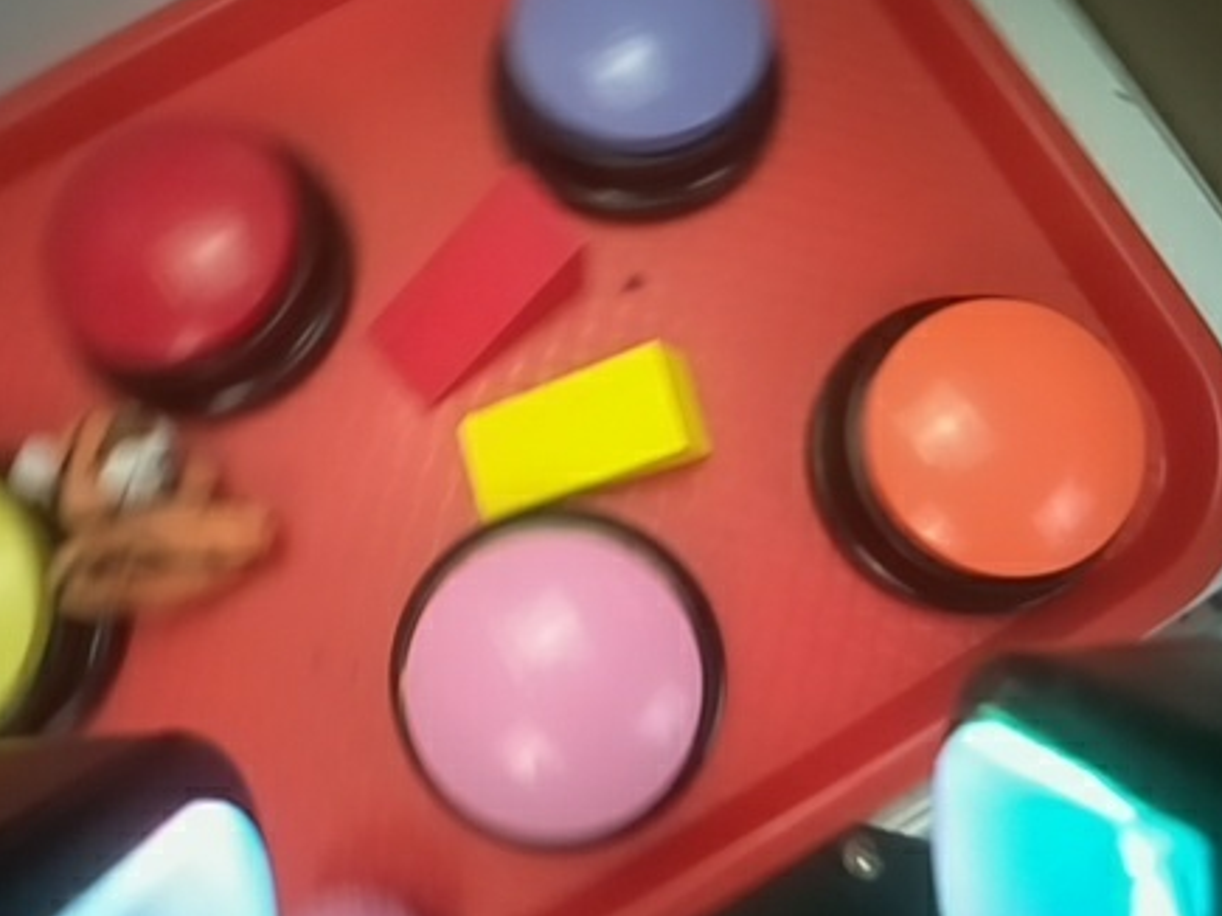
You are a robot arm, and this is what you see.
Prompt: To put the purple button located at (641,35) where the dark-red button located at (172,254) is, should it go right or left in the photo? Format: JSON
Response: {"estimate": "left"}

Prompt: In the camera image, is the red tray located at (917,181) up or down from the purple button located at (641,35)? Format: JSON
Response: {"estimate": "down"}

Prompt: Relative to the photo, should the dark-red button located at (172,254) be pushed down or up so it arrives at the purple button located at (641,35)? Format: JSON
Response: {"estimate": "up"}

